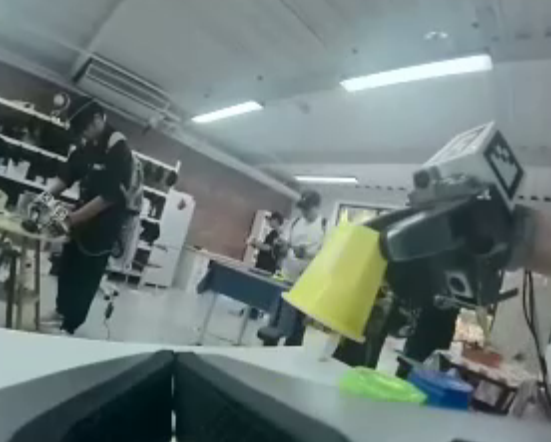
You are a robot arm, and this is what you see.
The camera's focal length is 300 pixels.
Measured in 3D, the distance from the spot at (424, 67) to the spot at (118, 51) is 3.19 m.
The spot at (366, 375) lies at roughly 0.18 m from the camera.
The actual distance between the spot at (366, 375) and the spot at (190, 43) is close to 3.39 m.
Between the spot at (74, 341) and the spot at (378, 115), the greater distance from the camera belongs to the spot at (378, 115).
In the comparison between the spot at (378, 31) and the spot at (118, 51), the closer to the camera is the spot at (378, 31).
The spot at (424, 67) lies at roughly 2.15 m from the camera.
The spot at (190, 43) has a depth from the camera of 2.80 m.
